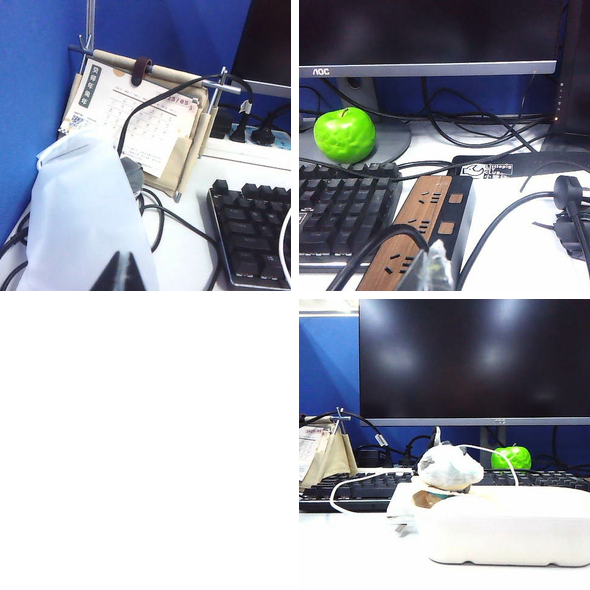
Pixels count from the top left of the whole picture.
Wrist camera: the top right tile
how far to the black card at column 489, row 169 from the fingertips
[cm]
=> 30.3 centimeters
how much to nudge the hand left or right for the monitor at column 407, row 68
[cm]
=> 5.7 centimeters left
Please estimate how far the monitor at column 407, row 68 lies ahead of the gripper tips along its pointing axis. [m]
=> 0.297 meters
